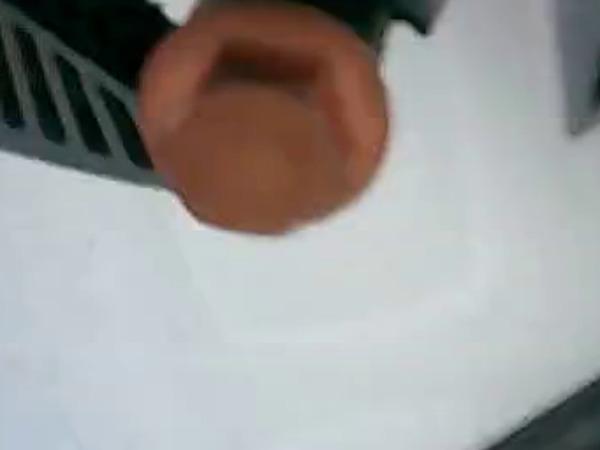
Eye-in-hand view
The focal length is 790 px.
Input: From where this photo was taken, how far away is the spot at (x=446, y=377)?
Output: 269 millimeters
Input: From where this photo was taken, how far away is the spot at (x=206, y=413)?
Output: 244 millimeters
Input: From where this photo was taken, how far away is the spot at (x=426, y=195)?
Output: 290 millimeters
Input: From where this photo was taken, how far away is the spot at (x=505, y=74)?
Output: 317 millimeters
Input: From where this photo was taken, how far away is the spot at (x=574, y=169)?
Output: 311 millimeters
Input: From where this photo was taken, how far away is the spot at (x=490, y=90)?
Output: 313 millimeters
